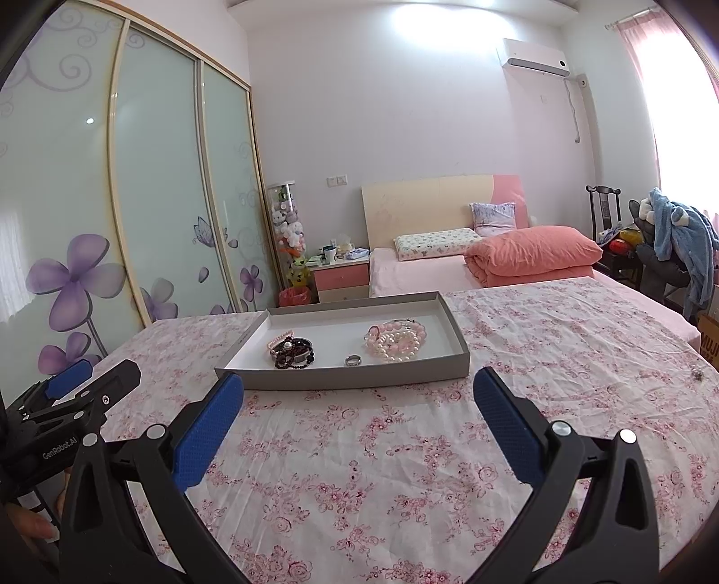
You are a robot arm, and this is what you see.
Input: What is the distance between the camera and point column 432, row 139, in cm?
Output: ~207.5cm
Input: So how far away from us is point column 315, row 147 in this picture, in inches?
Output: ~85.0in
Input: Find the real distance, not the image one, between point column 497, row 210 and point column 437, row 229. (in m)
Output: ~0.560m
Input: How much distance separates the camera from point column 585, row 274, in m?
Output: ~1.062m
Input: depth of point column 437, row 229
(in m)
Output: ~2.253m
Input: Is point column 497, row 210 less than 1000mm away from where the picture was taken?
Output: no
